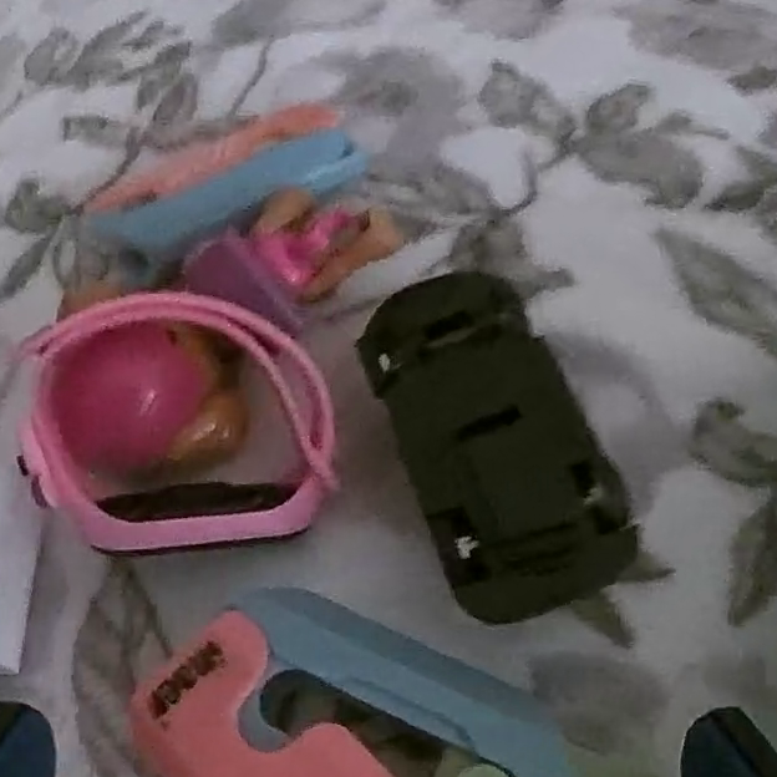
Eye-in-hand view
<question>Tell me if the pink watch at column 198, row 511 would slide into a 0.03 m opening without touching the sides. Answer yes or no.</question>
<answer>No</answer>
<question>Tell me how wide the black toy car at column 523, row 499 is. In m, please. No need to be exact. Use a full sentence.</question>
<answer>The estimated width of the black toy car at column 523, row 499 is 0.03 m.</answer>
<question>Let me know the depth of the black toy car at column 523, row 499. In m, please. No need to be exact. Use a full sentence.</question>
<answer>Measured from the camera, the black toy car at column 523, row 499 is 0.13 m away.</answer>
